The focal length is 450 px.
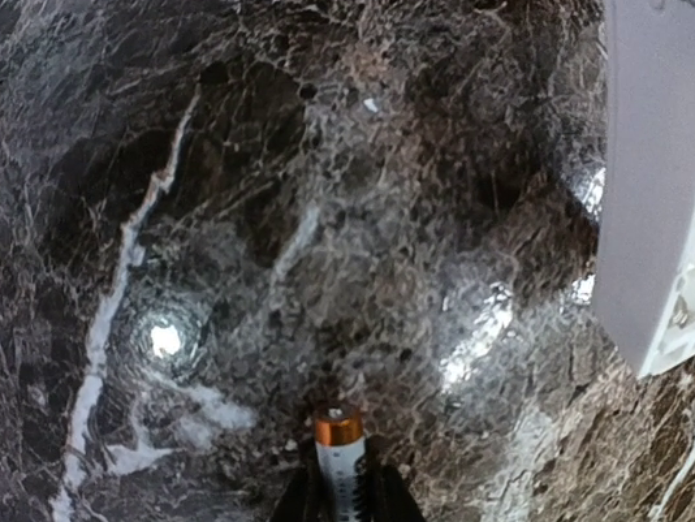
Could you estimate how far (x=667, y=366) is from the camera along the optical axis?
6.4 centimetres

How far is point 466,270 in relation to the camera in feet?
0.307

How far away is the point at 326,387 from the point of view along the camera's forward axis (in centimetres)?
9.5

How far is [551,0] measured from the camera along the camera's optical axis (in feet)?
0.289

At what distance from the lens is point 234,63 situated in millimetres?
87

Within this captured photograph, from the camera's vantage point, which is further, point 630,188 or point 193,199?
point 193,199

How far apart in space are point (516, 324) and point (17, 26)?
145 mm

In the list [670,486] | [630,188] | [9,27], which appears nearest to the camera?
[630,188]

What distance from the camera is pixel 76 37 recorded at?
3.30 inches

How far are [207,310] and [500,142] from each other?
0.073 meters

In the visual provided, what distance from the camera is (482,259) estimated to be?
93mm

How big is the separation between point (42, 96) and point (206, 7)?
0.149 ft

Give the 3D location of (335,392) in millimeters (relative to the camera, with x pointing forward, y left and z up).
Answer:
(95, 3, -29)

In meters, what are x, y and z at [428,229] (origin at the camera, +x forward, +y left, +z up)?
(0.092, -0.017, 0.006)

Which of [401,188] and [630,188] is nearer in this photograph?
[630,188]

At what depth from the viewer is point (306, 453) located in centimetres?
9.6

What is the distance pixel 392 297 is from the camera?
0.093m

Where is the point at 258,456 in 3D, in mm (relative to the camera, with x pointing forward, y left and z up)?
(96, 20, -45)

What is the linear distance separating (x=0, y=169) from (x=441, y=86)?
4.24 inches

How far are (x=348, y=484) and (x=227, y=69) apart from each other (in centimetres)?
9.1

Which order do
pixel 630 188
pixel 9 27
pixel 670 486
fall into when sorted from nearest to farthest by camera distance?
1. pixel 630 188
2. pixel 9 27
3. pixel 670 486

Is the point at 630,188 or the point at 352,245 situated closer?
the point at 630,188

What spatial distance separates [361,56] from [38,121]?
78 mm
